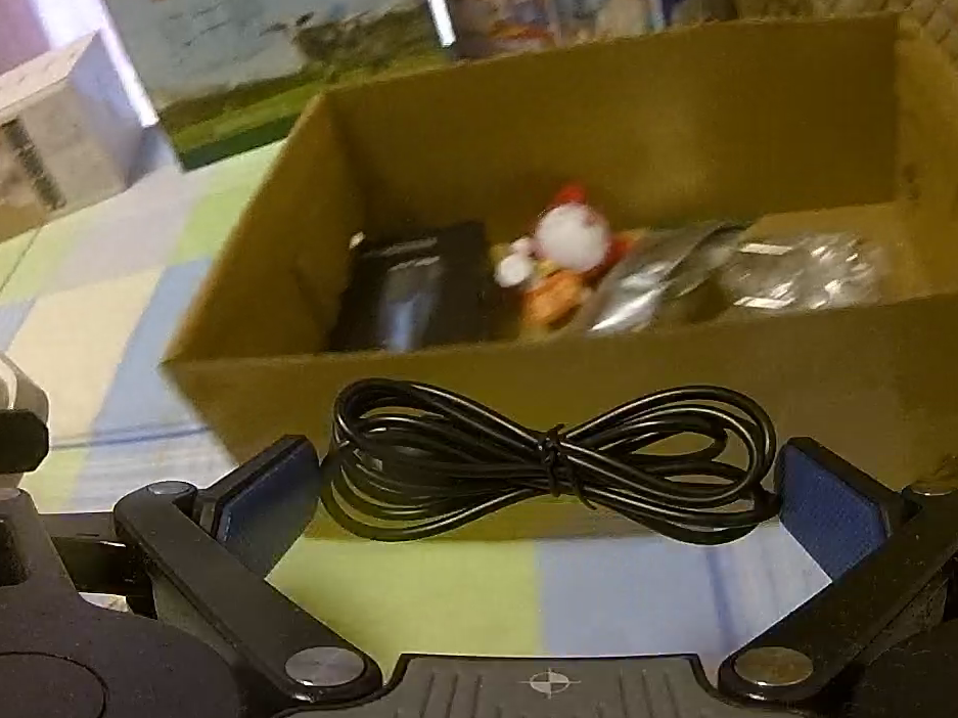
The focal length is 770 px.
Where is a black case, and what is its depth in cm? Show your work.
Pixel: (416, 286)
Edges: (341, 302), (494, 278)
Size in pixels = √((494 − 341)² + (302 − 278)²) = 155 px
Real size ≈ 8.6 cm
Distance from the camera = focal length × real size / size in pixels = 770 × 8.6 / 155 = 42.7 cm
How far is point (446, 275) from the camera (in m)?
0.405
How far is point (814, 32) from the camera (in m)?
0.374
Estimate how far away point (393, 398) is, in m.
0.141
